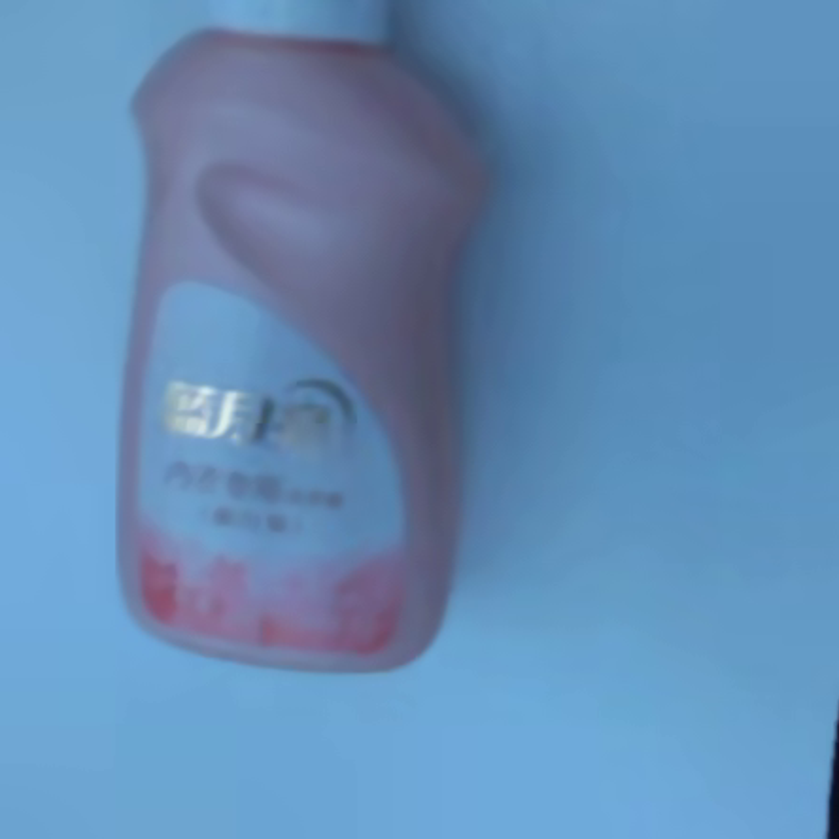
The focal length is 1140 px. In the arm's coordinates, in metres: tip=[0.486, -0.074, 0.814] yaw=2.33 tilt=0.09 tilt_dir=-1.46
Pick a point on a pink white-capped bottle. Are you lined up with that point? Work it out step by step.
Pink white-capped bottle: pixel (288, 490)
Where the gripper would land: (411, 521)
Error right in the image ≈ -0.019 m
Error up in the image ≈ 0.007 m
Image right, in the arm's axes = (cos(yaw), sin(yaw)) = (cos(2.33), sin(2.33)) = (-0.688, 0.725)
Image up, in the arm's axes = (-sin(yaw), cos(yaw)) = (-0.725, -0.688)
Move = error right * image right + error up * image up = -0.019 * (-0.688, 0.725) + 0.007 * (-0.725, -0.688) = (0.008, -0.019) m
Goal = tip + move = (0.486, -0.074) + (0.008, -0.019) = (0.494, -0.093) m
Length of the move = sqrt(0.008^2 + (-0.019)^2) = 0.021 m
Lined up (within 0.02 m)? 0.021 >= 0.02, so no
